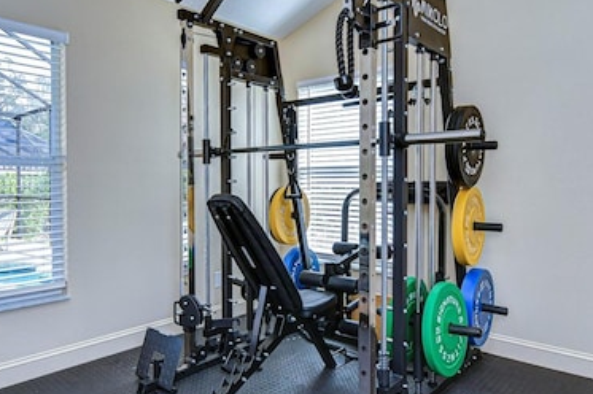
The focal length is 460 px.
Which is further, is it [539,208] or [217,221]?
[539,208]

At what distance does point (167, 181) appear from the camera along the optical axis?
11.1 ft

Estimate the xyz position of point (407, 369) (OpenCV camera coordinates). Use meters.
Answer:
(0.63, 0.99, 2.82)

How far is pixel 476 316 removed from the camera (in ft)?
9.17

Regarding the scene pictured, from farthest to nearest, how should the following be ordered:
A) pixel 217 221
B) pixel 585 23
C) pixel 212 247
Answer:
1. pixel 212 247
2. pixel 585 23
3. pixel 217 221

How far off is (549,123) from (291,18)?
2.15 metres

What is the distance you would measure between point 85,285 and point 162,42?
1.80 meters

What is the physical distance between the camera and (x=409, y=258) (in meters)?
3.60

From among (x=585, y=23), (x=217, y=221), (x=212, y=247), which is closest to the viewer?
(x=217, y=221)

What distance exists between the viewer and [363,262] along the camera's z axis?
6.62ft

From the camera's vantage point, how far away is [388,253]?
91.8 inches

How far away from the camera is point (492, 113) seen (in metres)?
3.22

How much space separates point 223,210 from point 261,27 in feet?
7.76

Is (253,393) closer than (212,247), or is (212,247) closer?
(253,393)

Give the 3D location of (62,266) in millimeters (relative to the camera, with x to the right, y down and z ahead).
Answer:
(-1478, 432, 2829)

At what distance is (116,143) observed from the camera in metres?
3.05

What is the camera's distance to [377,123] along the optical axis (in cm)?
206

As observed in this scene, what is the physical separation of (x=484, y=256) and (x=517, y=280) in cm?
24

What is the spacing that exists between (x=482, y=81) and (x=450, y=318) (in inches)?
65.0

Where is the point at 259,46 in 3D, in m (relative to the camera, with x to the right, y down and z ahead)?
(-0.26, -1.04, 3.13)

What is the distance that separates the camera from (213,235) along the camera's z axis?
3.71m

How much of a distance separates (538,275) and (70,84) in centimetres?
319
